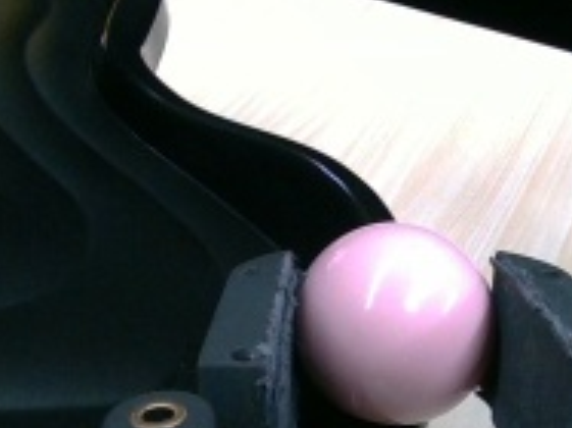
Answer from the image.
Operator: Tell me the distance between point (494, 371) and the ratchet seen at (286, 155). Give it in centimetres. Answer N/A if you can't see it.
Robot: N/A
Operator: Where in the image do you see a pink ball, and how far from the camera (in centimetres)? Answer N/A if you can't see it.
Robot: (396, 319), 8.9 centimeters
